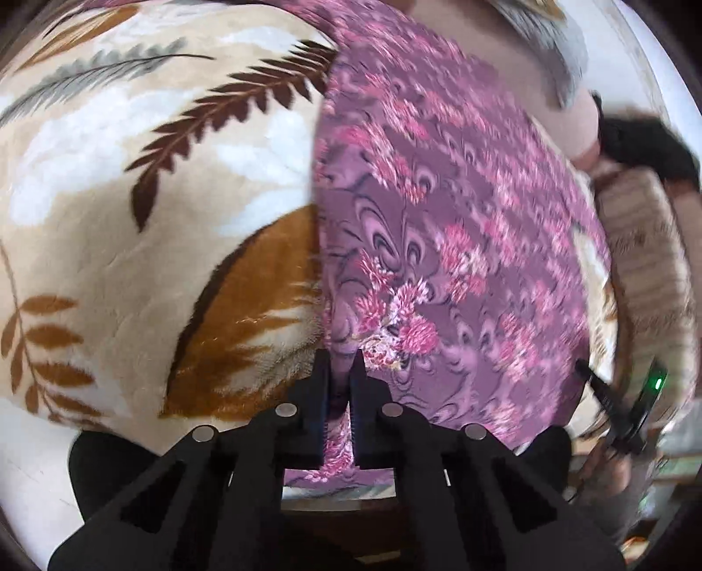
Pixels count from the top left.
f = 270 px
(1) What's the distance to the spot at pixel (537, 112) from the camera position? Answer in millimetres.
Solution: That's 407 mm.
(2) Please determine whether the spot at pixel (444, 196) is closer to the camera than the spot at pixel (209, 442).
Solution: nope
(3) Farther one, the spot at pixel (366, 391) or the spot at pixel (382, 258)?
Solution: The spot at pixel (382, 258) lies farther out.
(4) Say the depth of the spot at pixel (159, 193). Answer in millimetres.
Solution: 99 mm, roughly.
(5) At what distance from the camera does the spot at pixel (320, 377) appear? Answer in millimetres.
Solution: 95 mm.
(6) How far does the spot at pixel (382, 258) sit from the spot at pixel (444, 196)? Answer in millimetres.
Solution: Roughly 83 mm in a straight line.
